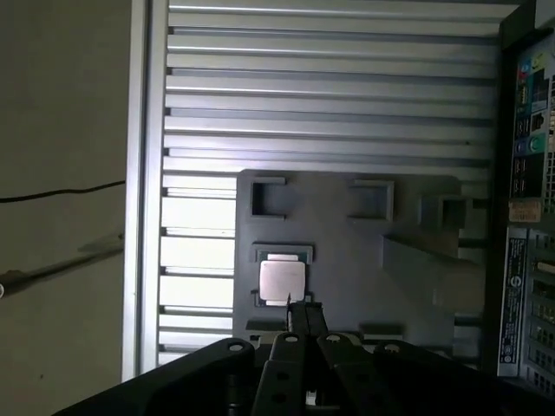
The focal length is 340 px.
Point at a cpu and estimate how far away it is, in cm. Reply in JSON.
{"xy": [284, 280], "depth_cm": 32.0}
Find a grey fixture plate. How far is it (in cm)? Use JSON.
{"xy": [347, 259], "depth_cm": 33.4}
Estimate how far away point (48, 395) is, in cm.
123.3
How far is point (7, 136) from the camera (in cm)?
117.8
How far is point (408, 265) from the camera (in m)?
0.263
